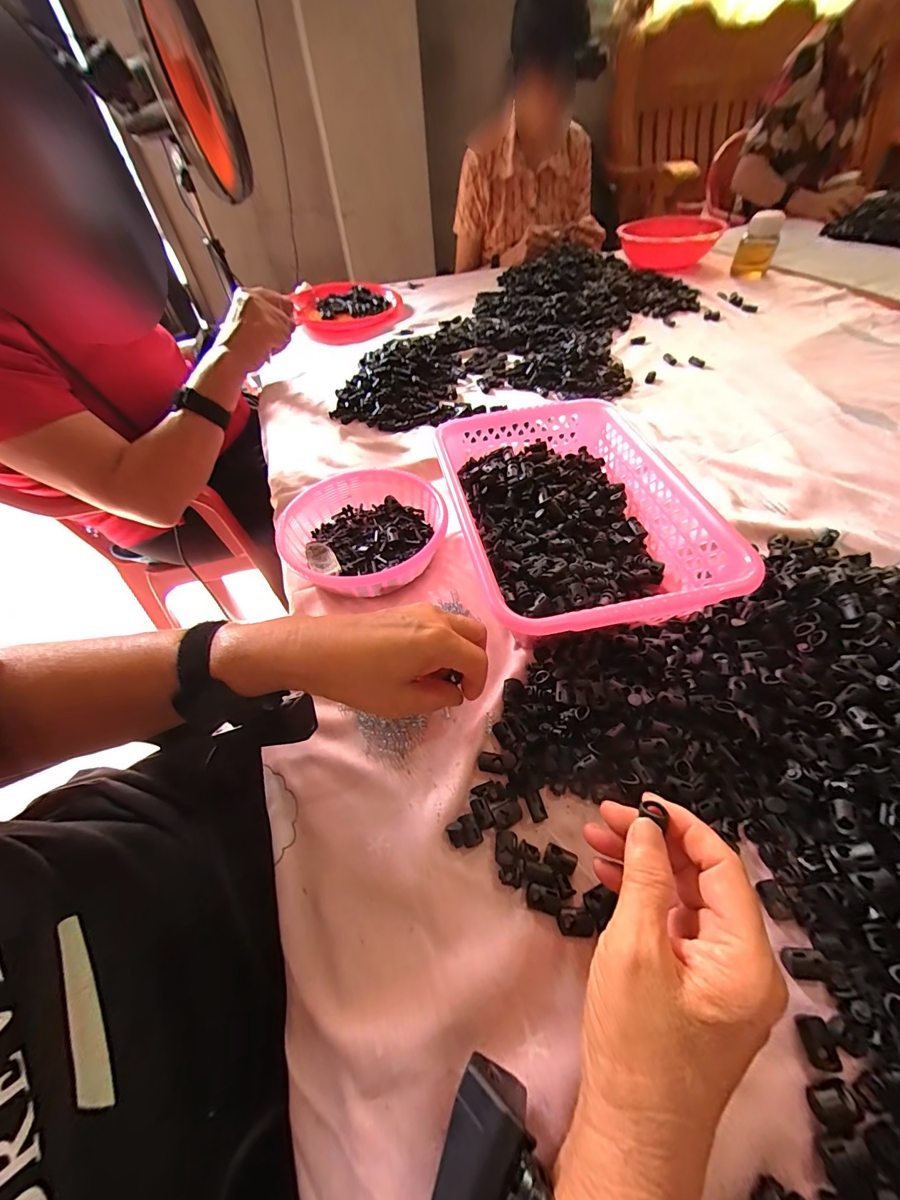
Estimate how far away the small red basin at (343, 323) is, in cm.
88.2
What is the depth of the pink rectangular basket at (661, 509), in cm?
41.8
